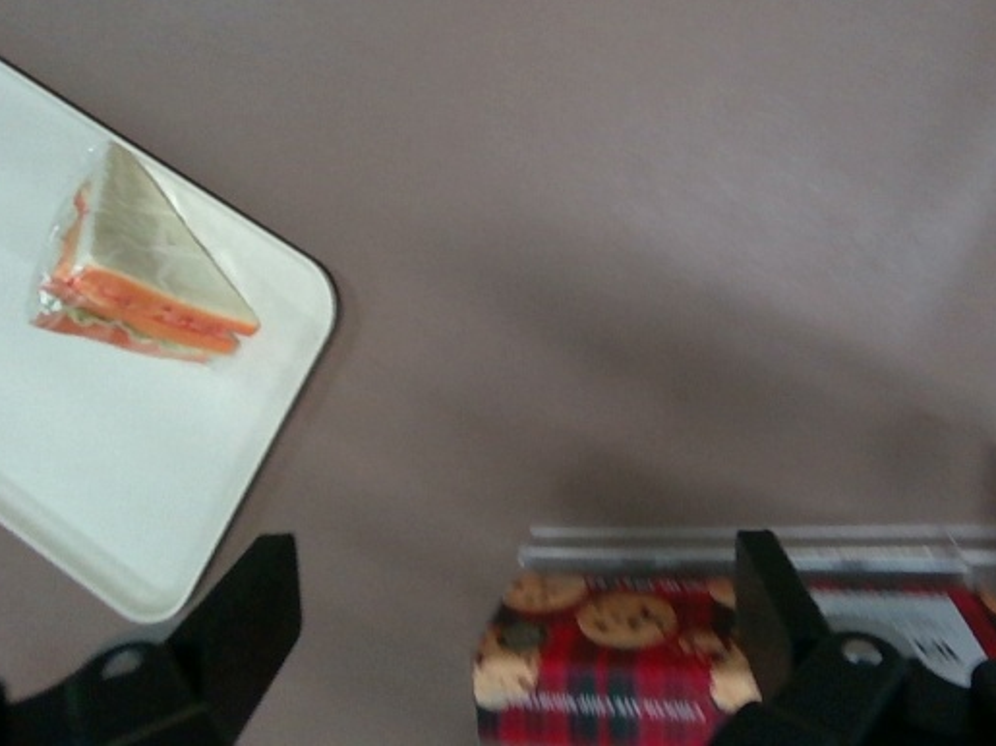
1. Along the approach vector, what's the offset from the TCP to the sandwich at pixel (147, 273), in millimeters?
251 millimeters
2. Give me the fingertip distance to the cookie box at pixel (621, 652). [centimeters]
20.7 centimeters
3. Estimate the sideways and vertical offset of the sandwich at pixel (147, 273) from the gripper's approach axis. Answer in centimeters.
left: 22.1 centimeters; up: 2.7 centimeters
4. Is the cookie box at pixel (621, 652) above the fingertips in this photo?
no
